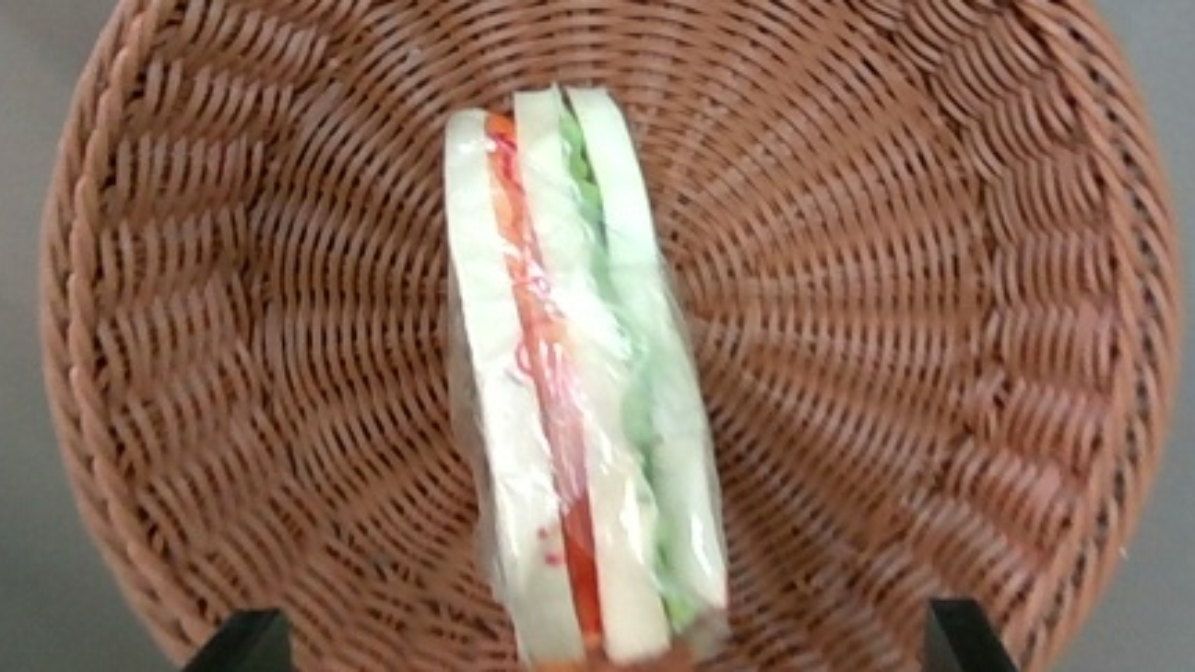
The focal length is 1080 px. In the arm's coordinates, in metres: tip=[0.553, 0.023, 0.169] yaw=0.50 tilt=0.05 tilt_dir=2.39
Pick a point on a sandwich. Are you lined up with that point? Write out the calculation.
Sandwich: at (582, 383)
Spot straight below the gripper: (627, 434)
Offset right in the picture ≈ -0.011 m
Offset up in the picture ≈ 0.009 m
Picture right, in the arm's axes = (cos(yaw), sin(yaw)) = (cos(0.50), sin(0.50)) = (0.878, 0.479)
Picture up, in the arm's axes = (-sin(yaw), cos(yaw)) = (-0.479, 0.878)
Move = offset right · picture right + offset up · picture up = -0.011 · (0.878, 0.479) + 0.009 · (-0.479, 0.878) = (-0.014, 0.003) m
Goal = tip + move = (0.553, 0.023) + (-0.014, 0.003) = (0.539, 0.026) m
Distance to move = √((-0.014)² + 0.003²) = 0.014 m
Lined up (within 0.02 m)? 0.014 < 0.02, so yes
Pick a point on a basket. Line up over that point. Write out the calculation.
Basket: at (950, 100)
Spot straight below the gripper: (627, 434)
Offset right in the picture ≈ 0.088 m
Offset up in the picture ≈ 0.070 m
Picture right, in the arm's axes = (cos(yaw), sin(yaw)) = (cos(0.50), sin(0.50)) = (0.878, 0.479)
Picture up, in the arm's axes = (-sin(yaw), cos(yaw)) = (-0.479, 0.878)
Move = offset right · picture right + offset up · picture up = 0.088 · (0.878, 0.479) + 0.070 · (-0.479, 0.878) = (0.044, 0.104) m
Goal = tip + move = (0.553, 0.023) + (0.044, 0.104) = (0.597, 0.127) m
Distance to move = √(0.044² + 0.104²) = 0.113 m
Lined up already (within 0.02 m)? 0.113 ≥ 0.02, so no
